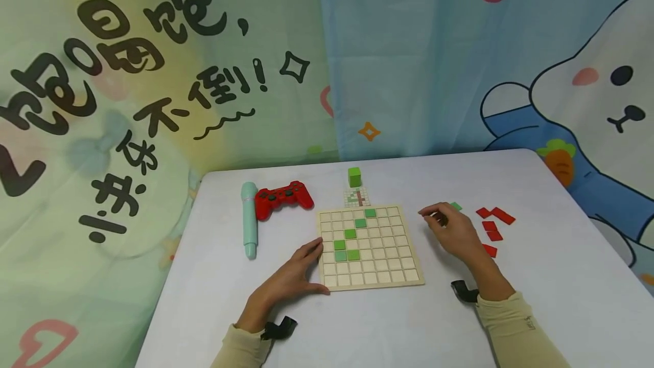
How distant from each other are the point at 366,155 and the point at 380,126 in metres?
0.123

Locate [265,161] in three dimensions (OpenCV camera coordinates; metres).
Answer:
(-0.176, -0.087, 0.842)

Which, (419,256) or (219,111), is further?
(219,111)

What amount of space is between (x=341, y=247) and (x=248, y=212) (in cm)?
25.7

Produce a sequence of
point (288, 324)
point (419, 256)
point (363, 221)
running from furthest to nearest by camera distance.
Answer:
1. point (363, 221)
2. point (419, 256)
3. point (288, 324)

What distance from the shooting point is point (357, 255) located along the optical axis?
0.579m

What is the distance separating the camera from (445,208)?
20.10 inches

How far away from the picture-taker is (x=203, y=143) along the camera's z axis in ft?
2.333

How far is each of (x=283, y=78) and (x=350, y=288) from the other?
0.541 m

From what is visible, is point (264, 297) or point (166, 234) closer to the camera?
point (264, 297)

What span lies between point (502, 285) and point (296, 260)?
0.366 metres

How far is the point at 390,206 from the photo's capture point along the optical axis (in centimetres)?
64.8

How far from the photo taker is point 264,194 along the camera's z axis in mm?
671

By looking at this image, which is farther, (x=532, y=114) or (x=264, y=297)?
(x=532, y=114)

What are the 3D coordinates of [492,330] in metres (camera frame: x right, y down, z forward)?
(0.296, 0.275, 0.428)

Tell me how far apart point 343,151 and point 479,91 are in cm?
38.0

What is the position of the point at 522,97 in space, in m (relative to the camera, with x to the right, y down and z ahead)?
(0.496, -0.234, 0.611)

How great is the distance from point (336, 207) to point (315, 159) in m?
0.230

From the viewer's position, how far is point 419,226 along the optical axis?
1.979ft

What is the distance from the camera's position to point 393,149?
2.522 feet

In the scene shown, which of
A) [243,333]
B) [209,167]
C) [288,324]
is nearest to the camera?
[243,333]

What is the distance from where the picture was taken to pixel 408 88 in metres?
0.590

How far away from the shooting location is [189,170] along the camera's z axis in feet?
2.353
